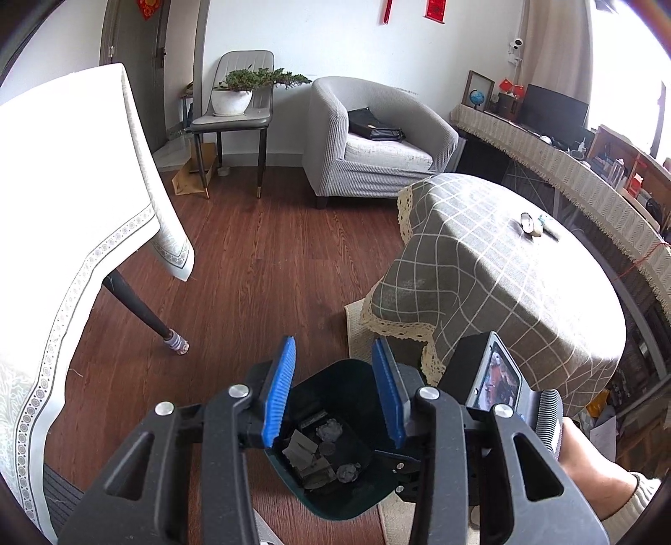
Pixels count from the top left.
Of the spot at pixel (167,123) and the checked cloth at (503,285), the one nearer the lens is the checked cloth at (503,285).
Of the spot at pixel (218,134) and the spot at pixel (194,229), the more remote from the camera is the spot at pixel (218,134).
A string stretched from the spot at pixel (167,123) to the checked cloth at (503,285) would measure 292.4 centimetres.
